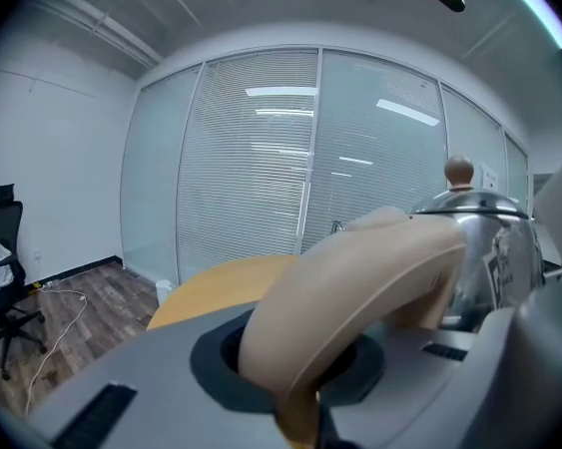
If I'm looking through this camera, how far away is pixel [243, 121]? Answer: Roughly 98.1 cm.
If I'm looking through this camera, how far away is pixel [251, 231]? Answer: Roughly 105.5 cm.
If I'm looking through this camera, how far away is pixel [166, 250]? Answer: Roughly 122.1 cm.
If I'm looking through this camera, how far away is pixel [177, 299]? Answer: Roughly 34.8 cm.
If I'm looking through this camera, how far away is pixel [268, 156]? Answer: Roughly 98.0 cm.
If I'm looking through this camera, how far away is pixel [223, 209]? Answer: Roughly 107.3 cm.
